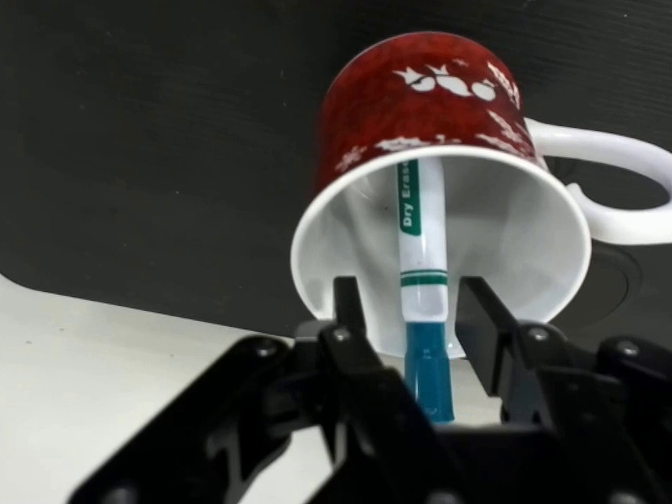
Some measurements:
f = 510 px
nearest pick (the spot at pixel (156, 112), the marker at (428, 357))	marker at (428, 357)
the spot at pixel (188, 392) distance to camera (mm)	102
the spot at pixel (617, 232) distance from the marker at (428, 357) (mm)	81
